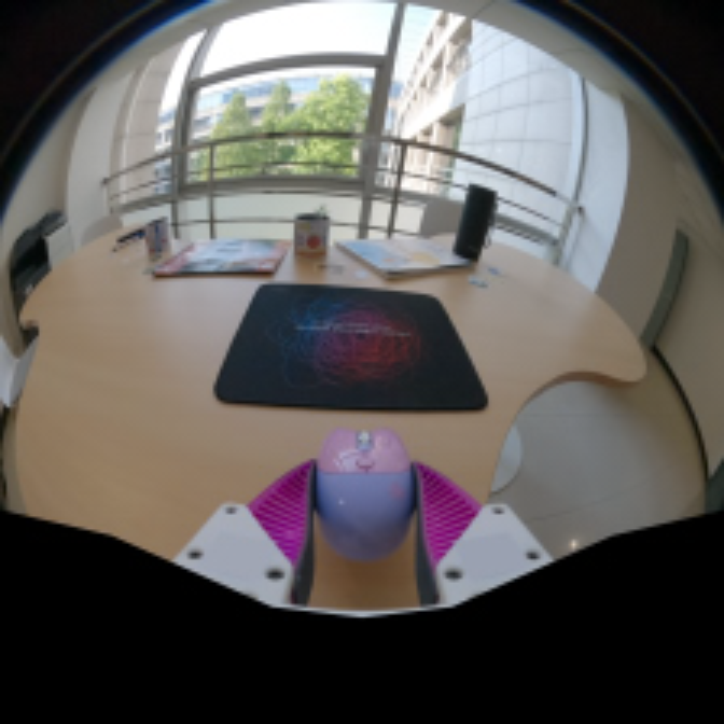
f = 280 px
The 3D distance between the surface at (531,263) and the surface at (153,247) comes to 121.1 centimeters.
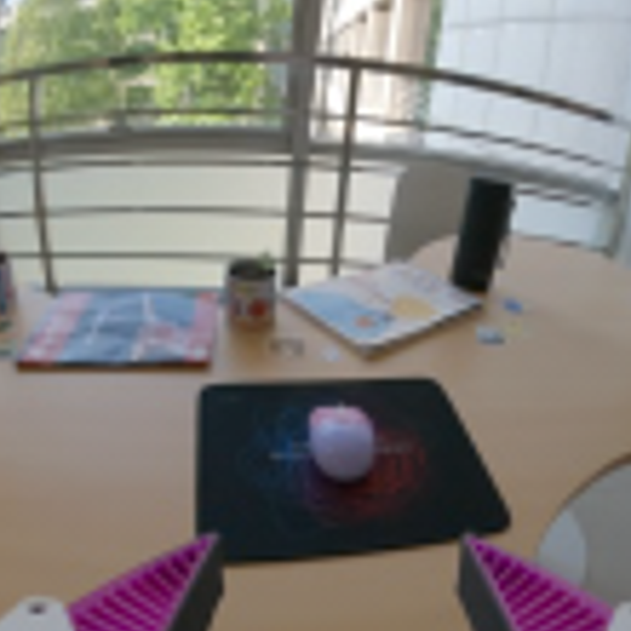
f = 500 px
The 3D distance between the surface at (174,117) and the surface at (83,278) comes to 83.0 centimeters.
